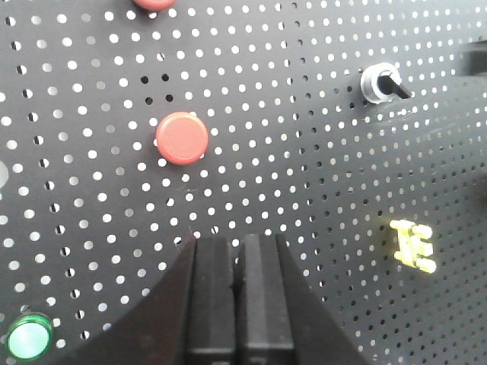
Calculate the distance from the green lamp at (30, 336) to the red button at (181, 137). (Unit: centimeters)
Roughly 16.6 cm.
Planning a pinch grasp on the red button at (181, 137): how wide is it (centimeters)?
4.0 cm
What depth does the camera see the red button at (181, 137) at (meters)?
Maybe 0.279 m.
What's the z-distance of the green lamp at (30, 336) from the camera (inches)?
Somewhere near 9.7 in.
